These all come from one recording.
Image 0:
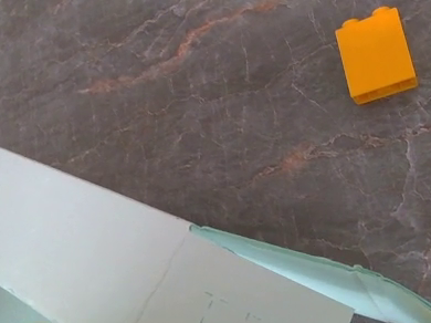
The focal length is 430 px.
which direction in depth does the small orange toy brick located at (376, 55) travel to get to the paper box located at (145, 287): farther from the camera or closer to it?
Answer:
closer
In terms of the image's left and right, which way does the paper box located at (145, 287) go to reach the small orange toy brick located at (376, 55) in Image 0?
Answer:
right
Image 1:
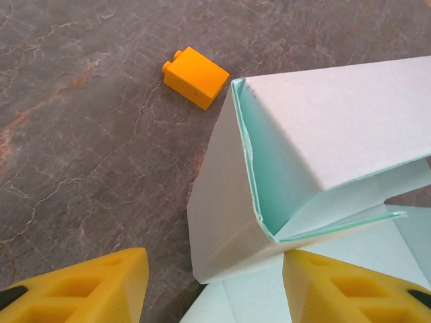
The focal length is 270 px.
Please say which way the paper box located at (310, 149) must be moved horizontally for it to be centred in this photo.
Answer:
left
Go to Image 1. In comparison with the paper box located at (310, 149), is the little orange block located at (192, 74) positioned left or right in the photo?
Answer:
left
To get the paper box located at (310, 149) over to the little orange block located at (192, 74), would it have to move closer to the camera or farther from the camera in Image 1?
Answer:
farther
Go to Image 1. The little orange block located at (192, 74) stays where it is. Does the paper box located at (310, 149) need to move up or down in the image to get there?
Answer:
up
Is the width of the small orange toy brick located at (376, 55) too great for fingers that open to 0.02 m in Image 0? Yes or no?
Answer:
yes
